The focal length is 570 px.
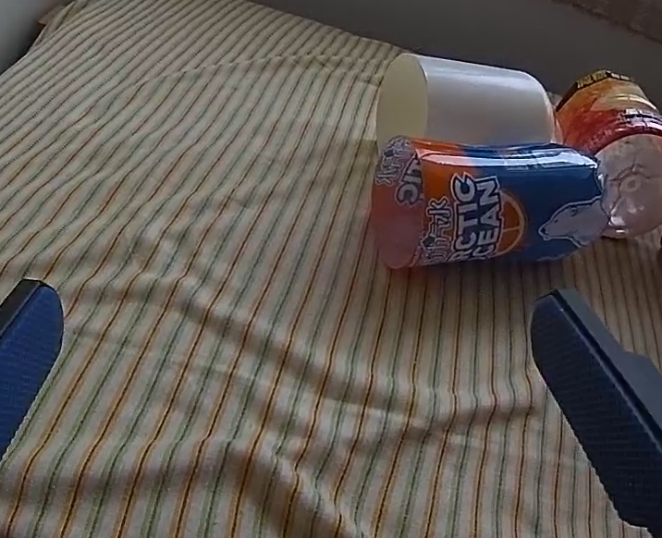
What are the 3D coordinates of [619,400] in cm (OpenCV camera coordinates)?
(4.5, 2.3, 8.1)

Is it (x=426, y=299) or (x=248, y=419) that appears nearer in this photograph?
(x=248, y=419)

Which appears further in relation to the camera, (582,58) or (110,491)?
(582,58)

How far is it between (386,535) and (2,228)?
0.211 m

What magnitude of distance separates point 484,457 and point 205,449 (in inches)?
4.39

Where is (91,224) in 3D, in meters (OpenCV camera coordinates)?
(-0.113, -0.018, 0.254)

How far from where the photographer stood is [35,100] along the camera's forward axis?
30.4cm

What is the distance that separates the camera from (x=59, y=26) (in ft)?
1.222

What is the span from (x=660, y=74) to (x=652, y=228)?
1.018 ft

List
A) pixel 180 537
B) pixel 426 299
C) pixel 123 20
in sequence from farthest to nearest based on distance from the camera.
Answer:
1. pixel 123 20
2. pixel 426 299
3. pixel 180 537

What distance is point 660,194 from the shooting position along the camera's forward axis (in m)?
0.318

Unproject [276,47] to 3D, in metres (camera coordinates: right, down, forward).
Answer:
(-0.041, -0.169, 0.412)

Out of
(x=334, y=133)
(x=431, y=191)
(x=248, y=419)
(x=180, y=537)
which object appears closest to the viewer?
(x=180, y=537)

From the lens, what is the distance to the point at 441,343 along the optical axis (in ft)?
0.863

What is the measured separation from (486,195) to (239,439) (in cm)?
15.2

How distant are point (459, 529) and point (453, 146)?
0.568ft

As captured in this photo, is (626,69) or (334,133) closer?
(334,133)

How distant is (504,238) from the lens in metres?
0.269

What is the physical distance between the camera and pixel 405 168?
26.3 centimetres

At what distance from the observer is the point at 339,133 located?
13.95 inches

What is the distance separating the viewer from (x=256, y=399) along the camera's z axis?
0.717ft

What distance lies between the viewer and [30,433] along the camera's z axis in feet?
0.599

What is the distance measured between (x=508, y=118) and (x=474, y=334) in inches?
4.86
